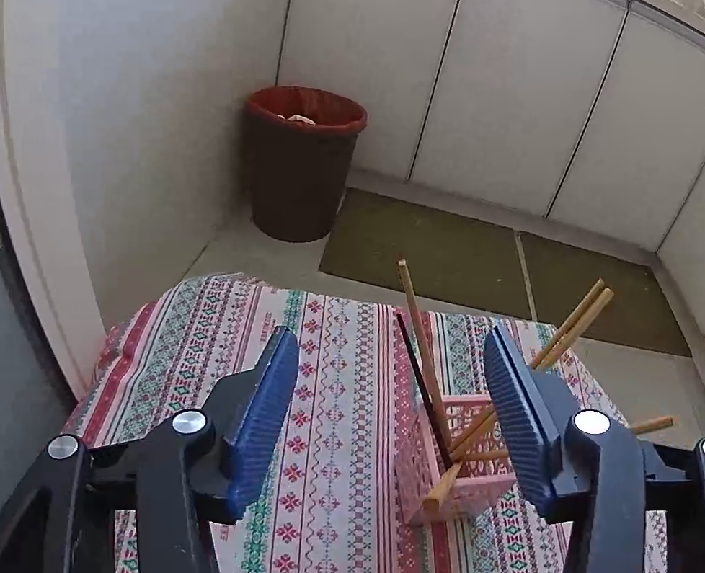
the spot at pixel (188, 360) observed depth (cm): 43
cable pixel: not in this picture
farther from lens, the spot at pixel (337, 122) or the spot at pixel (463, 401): spot at pixel (337, 122)
